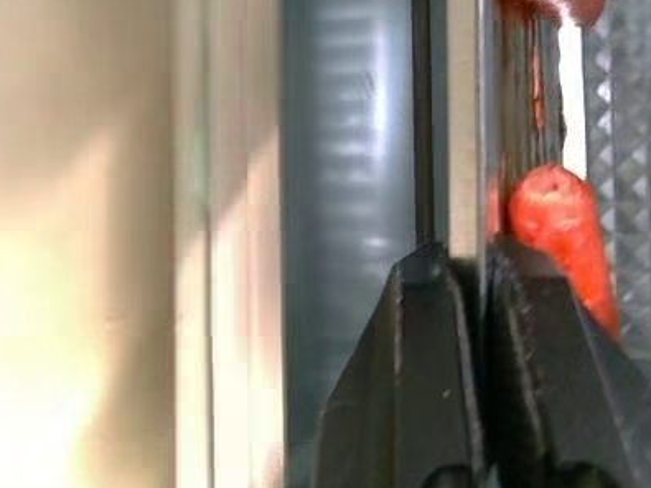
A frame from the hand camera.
- What's the distance to the spot at (554, 264) from the camera position? No need to be exact. Reply in plain English.
- It's roughly 0.08 meters from the lens.
- Using depth, how far is the spot at (463, 373) from the spot at (625, 360)? No need to be exact. Reply in plain English.
- approx 0.02 meters
- depth from camera for the spot at (592, 370)
No need to be exact. Reply in plain English.
- Close to 0.06 meters.
- How far from the camera would you say the spot at (625, 360) is? No need to be exact. Reply in plain English.
- Maybe 0.07 meters.
- How far away does the spot at (478, 124) sit from the point where this was shot? No need to be exact. Reply in plain English.
- About 0.08 meters.
- If I drew a straight line from the spot at (554, 264) to the spot at (635, 429), how long would it be? No need to be exact. Reply in plain English.
- It's about 0.02 meters.
